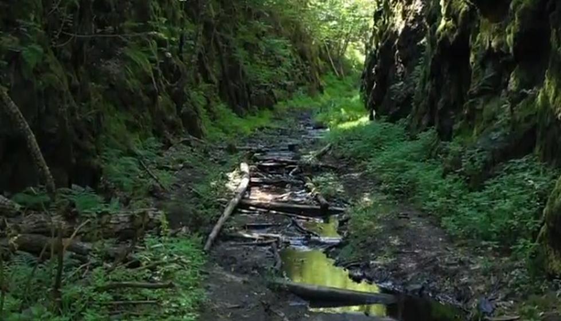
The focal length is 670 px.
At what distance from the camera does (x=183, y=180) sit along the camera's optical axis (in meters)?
14.7

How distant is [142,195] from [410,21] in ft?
44.2

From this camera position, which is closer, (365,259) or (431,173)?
(365,259)

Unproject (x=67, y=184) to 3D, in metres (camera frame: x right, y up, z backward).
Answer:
(-3.37, -0.38, -10.57)

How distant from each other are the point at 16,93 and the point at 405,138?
37.8ft

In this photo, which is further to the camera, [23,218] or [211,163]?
[211,163]

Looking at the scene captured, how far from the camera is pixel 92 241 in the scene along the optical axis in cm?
823

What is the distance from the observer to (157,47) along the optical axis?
1905 cm

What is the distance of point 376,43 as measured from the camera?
28.3 m

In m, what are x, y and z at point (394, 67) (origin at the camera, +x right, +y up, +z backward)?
(4.13, 3.35, -24.12)

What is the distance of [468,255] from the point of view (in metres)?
9.69

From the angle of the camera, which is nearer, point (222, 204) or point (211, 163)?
point (222, 204)

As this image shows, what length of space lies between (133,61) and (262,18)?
2167cm

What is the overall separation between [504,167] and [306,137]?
14.2m

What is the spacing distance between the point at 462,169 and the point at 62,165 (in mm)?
7166

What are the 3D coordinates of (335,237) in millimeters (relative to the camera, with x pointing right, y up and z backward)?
(967, -1345, -11711)

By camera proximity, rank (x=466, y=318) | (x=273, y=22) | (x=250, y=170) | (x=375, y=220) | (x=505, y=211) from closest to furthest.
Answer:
(x=466, y=318)
(x=505, y=211)
(x=375, y=220)
(x=250, y=170)
(x=273, y=22)

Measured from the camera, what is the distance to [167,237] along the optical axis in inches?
364

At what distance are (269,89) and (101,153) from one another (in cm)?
2125

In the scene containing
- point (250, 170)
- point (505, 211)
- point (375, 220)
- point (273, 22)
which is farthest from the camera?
point (273, 22)

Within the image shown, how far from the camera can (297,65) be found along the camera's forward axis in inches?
1689

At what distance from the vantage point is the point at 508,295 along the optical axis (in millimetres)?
8242

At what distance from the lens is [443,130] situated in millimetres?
15805
